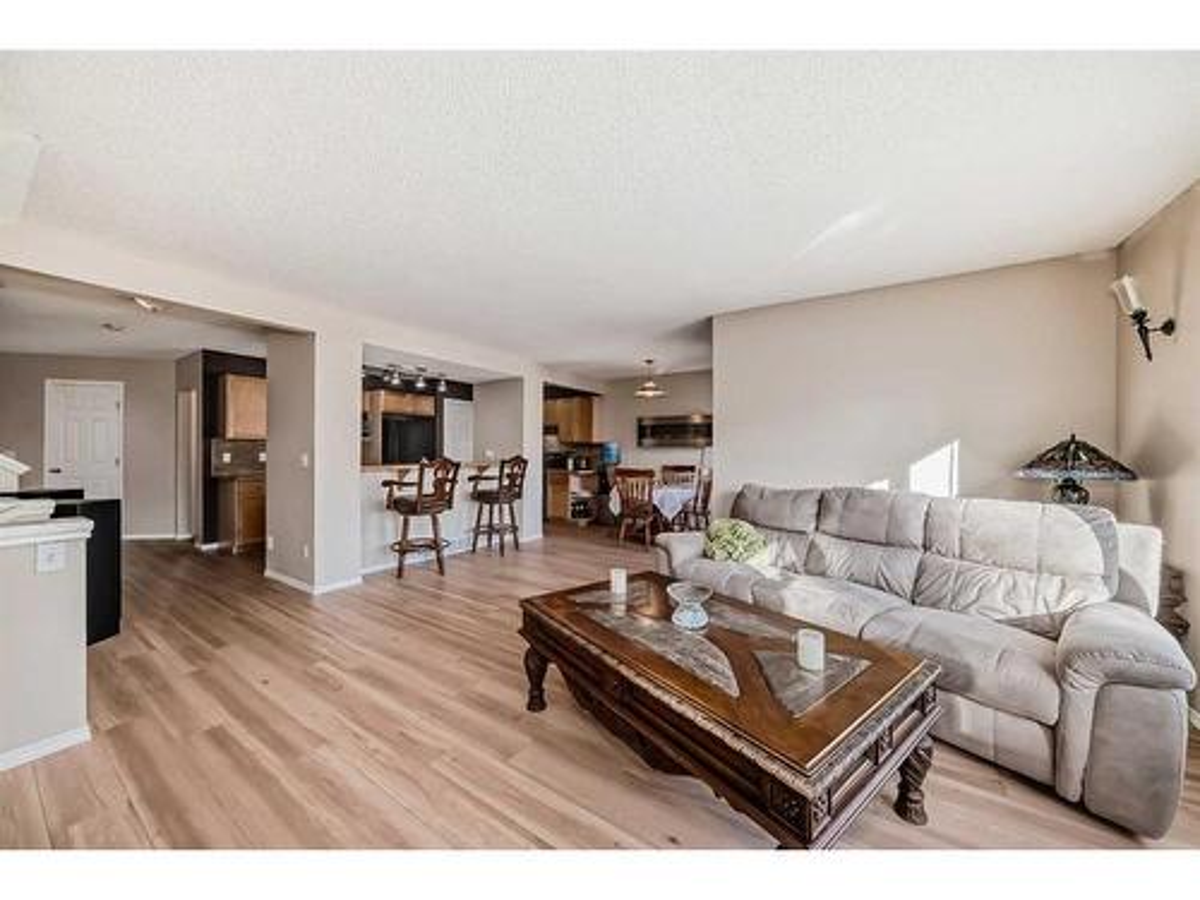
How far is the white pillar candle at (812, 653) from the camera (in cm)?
144.9
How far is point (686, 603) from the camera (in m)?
1.89
